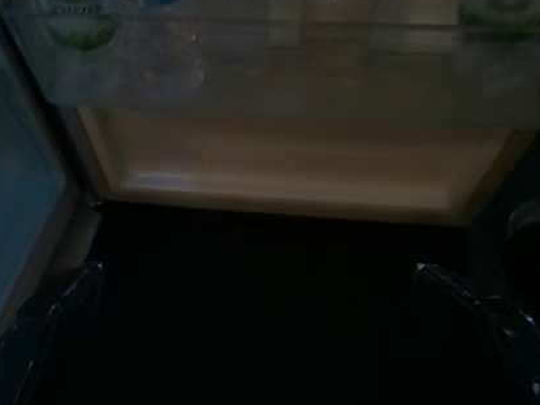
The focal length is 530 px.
[request] distance the spot at pixel (414, 16) and the door rack at pixel (299, 50)
[reply] The distance from the spot at pixel (414, 16) to the door rack at pixel (299, 50) is 3.4 in.
[request] Find how much deeper the spot at pixel (130, 188) is than the door rack at pixel (299, 50) in this image.
[reply] The camera's distance to the spot at pixel (130, 188) is greater than its distance to the door rack at pixel (299, 50) by 10.5 in.
[request] From the camera's point of view, which is nearer: the spot at pixel (492, 319) or the spot at pixel (454, 207)?
[reply] Of the spot at pixel (492, 319) and the spot at pixel (454, 207), nearest the camera position is the spot at pixel (492, 319).
